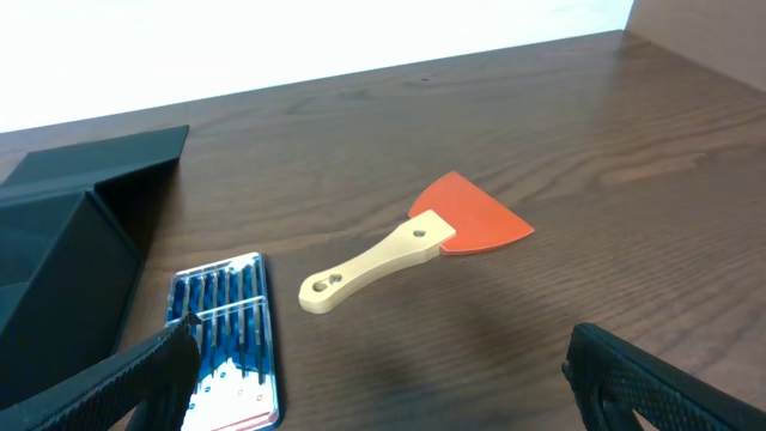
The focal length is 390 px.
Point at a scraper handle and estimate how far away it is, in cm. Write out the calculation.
Location: (408, 247)
Endpoints: (302, 305), (447, 224)
Size in pixels = sqrt((447 - 302)^2 + (305 - 224)^2) = 166 px
True size: about 12.8 cm
Depth = focal length * true size / size in pixels = 390 * 12.8 / 166 = 30.1 cm
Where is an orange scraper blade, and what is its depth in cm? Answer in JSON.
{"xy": [487, 226], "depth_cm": 31.3}
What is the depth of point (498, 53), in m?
0.598
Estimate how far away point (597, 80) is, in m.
0.505
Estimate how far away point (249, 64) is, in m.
0.547
